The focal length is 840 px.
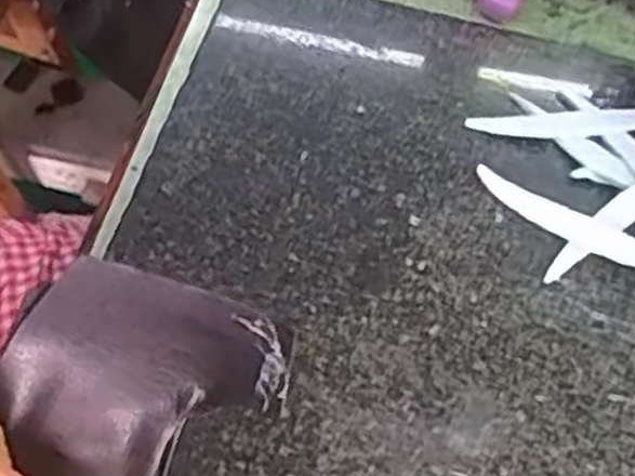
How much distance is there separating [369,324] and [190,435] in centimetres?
7.3

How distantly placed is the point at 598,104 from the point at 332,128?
0.368ft

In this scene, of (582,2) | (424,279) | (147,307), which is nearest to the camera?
(147,307)

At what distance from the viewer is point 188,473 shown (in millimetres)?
285

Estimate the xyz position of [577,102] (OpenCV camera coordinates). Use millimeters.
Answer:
(109, -57, 346)

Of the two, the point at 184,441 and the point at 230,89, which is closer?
the point at 184,441

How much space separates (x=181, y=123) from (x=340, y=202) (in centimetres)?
7.3

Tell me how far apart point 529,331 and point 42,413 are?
0.168 metres

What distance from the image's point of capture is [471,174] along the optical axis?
1.097 ft

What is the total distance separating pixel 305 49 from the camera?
1.203ft

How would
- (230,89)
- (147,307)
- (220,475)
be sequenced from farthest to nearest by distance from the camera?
(230,89)
(220,475)
(147,307)

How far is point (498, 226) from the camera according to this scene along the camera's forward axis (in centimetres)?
32.5

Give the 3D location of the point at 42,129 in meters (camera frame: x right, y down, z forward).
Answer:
(-0.303, -0.121, 0.947)

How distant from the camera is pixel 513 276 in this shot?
0.316 metres

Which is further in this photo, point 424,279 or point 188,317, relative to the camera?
point 424,279

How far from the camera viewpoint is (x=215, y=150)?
1.112 ft

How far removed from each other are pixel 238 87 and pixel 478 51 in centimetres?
10.5

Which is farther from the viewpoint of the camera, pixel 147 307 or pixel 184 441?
pixel 184 441

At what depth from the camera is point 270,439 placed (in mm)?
289

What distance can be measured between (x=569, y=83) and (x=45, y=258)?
29.5cm

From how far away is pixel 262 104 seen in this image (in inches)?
13.79

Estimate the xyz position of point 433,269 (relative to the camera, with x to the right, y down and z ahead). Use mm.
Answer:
(44, 12, 317)

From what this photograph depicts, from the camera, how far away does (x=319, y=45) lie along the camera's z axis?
367 mm
